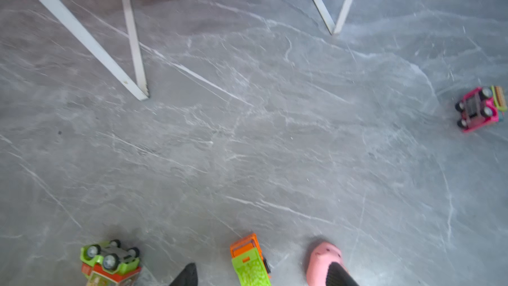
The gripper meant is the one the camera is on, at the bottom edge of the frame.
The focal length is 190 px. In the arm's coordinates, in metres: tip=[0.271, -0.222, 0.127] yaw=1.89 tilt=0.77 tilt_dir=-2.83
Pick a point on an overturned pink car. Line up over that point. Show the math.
Overturned pink car: pixel (479, 108)
Going straight down, the gripper lands at: (261, 254)
Offset right in the image ≈ 0.253 m
Offset up in the image ≈ 0.143 m
Image right, in the arm's axes = (cos(yaw), sin(yaw)) = (cos(1.89), sin(1.89)) = (-0.314, 0.949)
Image up, in the arm's axes = (-sin(yaw), cos(yaw)) = (-0.949, -0.314)
Move = offset right * image right + offset up * image up = 0.253 * (-0.314, 0.949) + 0.143 * (-0.949, -0.314) = (-0.215, 0.195) m
New position = tip + move = (0.271, -0.222) + (-0.215, 0.195) = (0.056, -0.027) m
Length of the move = sqrt((-0.215)^2 + 0.195^2) = 0.290 m
Already lined up (within 0.02 m)? 0.290 >= 0.02, so no
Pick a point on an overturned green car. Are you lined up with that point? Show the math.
Overturned green car: pixel (110, 263)
Going straight down, the gripper lands at: (261, 254)
Offset right in the image ≈ -0.139 m
Offset up in the image ≈ -0.007 m
Image right, in the arm's axes = (cos(yaw), sin(yaw)) = (cos(1.89), sin(1.89)) = (-0.314, 0.949)
Image up, in the arm's axes = (-sin(yaw), cos(yaw)) = (-0.949, -0.314)
Move = offset right * image right + offset up * image up = -0.139 * (-0.314, 0.949) + (-0.007) * (-0.949, -0.314) = (0.050, -0.130) m
New position = tip + move = (0.271, -0.222) + (0.050, -0.130) = (0.321, -0.352) m
Length of the move = sqrt(0.050^2 + (-0.130)^2) = 0.139 m
Lined up (within 0.02 m)? 0.139 >= 0.02, so no
